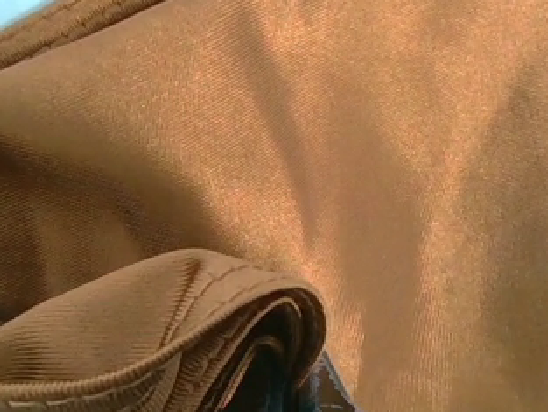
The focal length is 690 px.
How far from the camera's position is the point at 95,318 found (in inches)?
4.69

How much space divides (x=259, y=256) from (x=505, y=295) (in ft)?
0.256

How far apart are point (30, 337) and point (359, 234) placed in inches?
3.34

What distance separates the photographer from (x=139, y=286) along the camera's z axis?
0.123m

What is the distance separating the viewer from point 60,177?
0.142 m

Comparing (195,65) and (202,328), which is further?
(195,65)

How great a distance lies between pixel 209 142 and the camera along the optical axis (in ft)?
0.483

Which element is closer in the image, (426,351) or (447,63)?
(447,63)

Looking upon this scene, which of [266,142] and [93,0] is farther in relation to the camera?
[266,142]

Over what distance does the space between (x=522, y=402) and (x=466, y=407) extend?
0.020 meters

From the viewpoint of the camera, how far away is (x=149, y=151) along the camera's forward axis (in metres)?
0.143

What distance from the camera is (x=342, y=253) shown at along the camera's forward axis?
171 millimetres

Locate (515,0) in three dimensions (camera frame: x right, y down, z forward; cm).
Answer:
(5.7, -4.8, 16.3)

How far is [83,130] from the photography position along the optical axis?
13.7 cm

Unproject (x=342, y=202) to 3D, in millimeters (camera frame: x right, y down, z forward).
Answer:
(17, -1, 167)

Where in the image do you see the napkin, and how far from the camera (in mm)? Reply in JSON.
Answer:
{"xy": [435, 172], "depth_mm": 174}

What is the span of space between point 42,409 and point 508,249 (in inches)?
5.18

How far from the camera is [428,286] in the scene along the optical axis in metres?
0.183
